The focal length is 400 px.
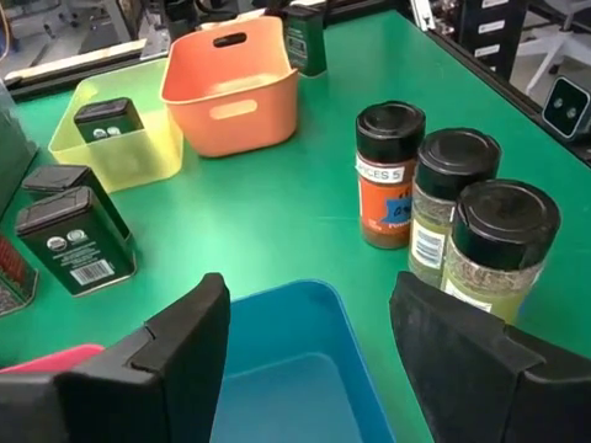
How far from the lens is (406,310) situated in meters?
0.095

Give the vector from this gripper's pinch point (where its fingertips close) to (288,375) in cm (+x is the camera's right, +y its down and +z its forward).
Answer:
(-0.8, 7.9, 14.5)

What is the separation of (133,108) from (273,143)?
155 mm

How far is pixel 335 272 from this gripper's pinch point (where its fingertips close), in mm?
213

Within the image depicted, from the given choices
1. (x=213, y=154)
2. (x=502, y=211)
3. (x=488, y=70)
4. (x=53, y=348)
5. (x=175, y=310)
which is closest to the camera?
(x=175, y=310)

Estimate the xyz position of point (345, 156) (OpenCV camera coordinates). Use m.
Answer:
(0.052, -0.068, 0.428)

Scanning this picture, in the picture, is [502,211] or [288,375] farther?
[288,375]

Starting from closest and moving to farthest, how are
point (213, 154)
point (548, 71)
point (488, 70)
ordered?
point (213, 154) → point (488, 70) → point (548, 71)

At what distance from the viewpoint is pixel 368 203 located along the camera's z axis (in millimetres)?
299

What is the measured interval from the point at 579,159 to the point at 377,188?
21.5 centimetres

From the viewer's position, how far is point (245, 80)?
0.578 meters

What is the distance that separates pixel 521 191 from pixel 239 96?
28.3cm

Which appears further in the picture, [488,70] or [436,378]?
[488,70]

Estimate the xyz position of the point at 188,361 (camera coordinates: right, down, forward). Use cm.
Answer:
(-1.8, 2.4, 6.8)

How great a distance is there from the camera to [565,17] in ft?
6.997

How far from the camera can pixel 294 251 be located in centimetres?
34.1

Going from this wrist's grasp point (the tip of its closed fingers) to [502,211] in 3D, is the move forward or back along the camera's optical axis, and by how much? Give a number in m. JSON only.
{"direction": "forward", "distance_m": 0.082}

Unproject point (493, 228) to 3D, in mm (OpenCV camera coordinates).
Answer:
(89, 3, 186)

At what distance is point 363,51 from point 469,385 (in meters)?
0.612

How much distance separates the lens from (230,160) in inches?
17.82

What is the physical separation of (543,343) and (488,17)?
0.835 metres

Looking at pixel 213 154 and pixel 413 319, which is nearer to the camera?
pixel 413 319

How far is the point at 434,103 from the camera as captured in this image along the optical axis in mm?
475

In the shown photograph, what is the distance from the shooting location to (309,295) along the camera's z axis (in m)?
0.232

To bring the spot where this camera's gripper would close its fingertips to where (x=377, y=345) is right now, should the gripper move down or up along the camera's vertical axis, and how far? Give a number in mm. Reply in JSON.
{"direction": "down", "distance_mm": 63}

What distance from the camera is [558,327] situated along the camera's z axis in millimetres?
262

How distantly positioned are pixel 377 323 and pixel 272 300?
91 millimetres
